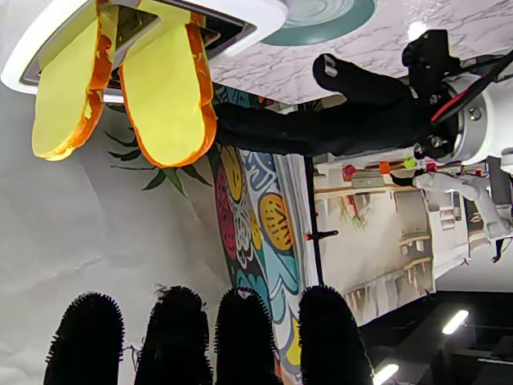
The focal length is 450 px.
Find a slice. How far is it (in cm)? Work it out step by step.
Pixel: (76, 74)
Endpoints: (56, 160), (86, 28)
Size in the image = √((86 − 56)² + (160 − 28)²) = 135 px
Actual size ≈ 8.3 cm
Distance from the camera = focal length × actual size / size in the image = 450 × 8.3 / 135 = 27.7 cm
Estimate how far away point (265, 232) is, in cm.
137.4
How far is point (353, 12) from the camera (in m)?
0.630
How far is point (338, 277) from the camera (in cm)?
287.6
